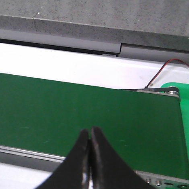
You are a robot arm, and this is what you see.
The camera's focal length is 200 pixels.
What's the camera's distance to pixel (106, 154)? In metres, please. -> Approximately 0.083m.
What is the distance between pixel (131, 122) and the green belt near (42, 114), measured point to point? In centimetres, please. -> Somewhere around 15.2cm.
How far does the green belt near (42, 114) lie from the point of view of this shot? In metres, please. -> Its depth is about 0.338m.
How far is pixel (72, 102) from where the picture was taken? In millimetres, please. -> Approximately 357mm.
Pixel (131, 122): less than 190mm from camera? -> no
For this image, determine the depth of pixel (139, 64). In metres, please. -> It's roughly 0.536m from the lens.
